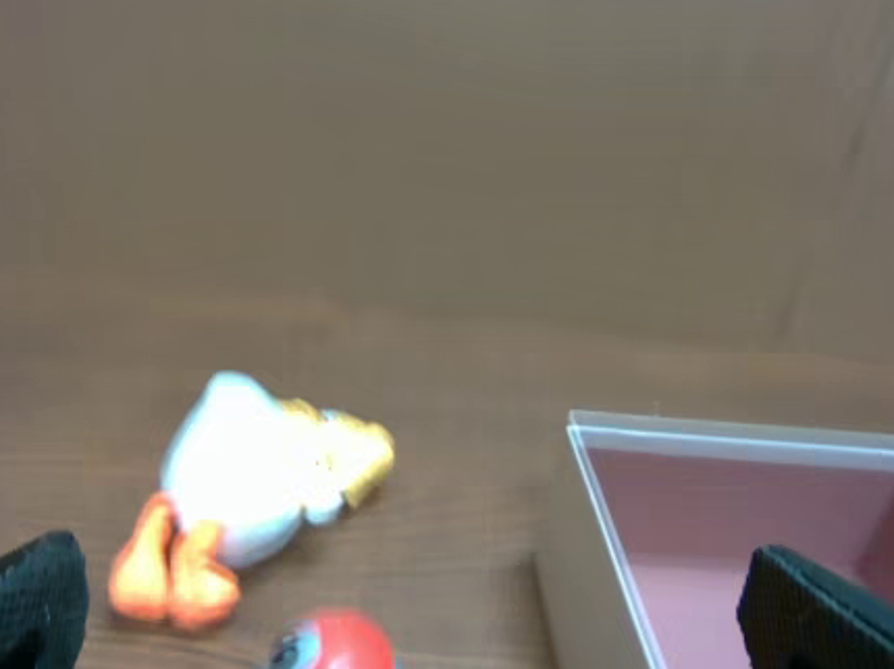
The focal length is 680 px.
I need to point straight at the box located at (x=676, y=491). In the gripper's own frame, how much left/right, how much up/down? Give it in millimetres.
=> right: 129mm; down: 147mm
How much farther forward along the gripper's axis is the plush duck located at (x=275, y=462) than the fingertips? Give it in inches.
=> approx. 8.0in
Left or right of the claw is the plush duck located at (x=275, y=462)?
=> left
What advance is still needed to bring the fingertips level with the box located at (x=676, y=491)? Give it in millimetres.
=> approx. 196mm
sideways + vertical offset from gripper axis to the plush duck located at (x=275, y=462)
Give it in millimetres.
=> left: 71mm; down: 136mm
